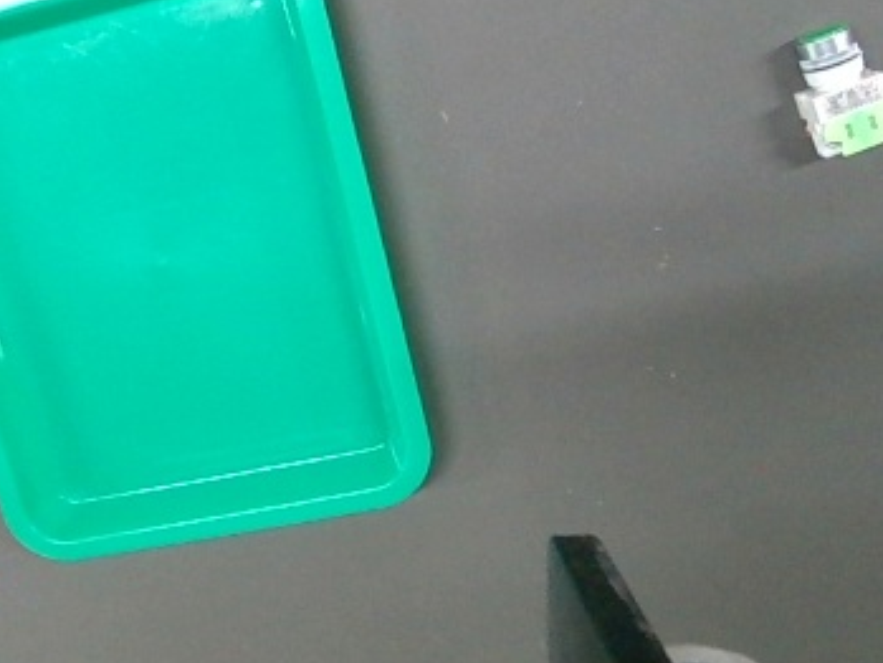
For a straight-on approach to the green button at <848, 97>, shift the end effector 268 mm right and 101 mm up.
To be level with the green button at <848, 97>, the gripper must still advance 330 mm.
